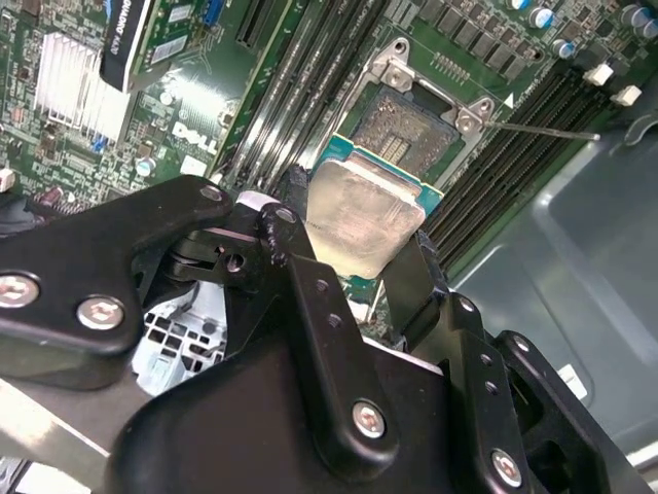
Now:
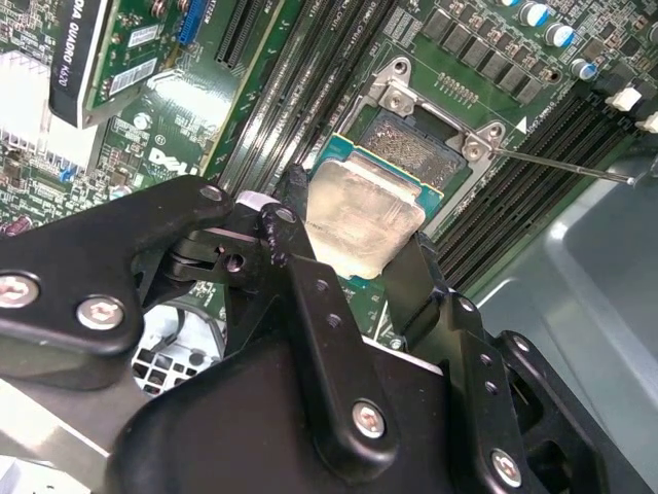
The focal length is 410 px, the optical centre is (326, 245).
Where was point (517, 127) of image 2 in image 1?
[505, 102]
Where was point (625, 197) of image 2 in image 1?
[603, 165]
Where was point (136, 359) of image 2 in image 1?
[153, 326]
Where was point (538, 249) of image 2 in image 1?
[526, 217]
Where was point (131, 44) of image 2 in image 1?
[170, 20]
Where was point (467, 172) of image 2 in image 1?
[460, 144]
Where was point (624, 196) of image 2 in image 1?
[602, 164]
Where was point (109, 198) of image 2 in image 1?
[135, 169]
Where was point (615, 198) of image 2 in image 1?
[595, 168]
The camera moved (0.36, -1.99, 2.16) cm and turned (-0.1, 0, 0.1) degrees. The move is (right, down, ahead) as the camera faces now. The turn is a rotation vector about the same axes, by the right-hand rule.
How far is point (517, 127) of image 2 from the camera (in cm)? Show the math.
Match in image 1: (505, 102)
Lens distortion: small
Without the rotation = (505, 102) rotated by (0.1, 0, -0.1) degrees = (505, 101)
Shift in y = 101 - 127 = -26 px
Pixels from centre = 101 - 245 = -144 px
Depth = (focal length * move down - pixels from centre * move ahead) / shift = (410 * (-1.99) - (-144) * 2.16) / (-26) = (-815.9 - (-311.04)) / (-26) = -504.86 / (-26) = 19.4 cm
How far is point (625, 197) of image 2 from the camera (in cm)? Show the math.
Match in image 1: (603, 165)
Lens distortion: small
Without the rotation = (603, 165) rotated by (0.1, 0, -0.1) degrees = (603, 164)
Shift in y = 164 - 197 = -33 px
Pixels from centre = 164 - 245 = -81 px
Depth = (focal length * move down - pixels from centre * move ahead) / shift = (410 * (-1.99) - (-81) * 2.16) / (-33) = (-815.9 - (-174.96)) / (-33) = -640.94 / (-33) = 19.4 cm
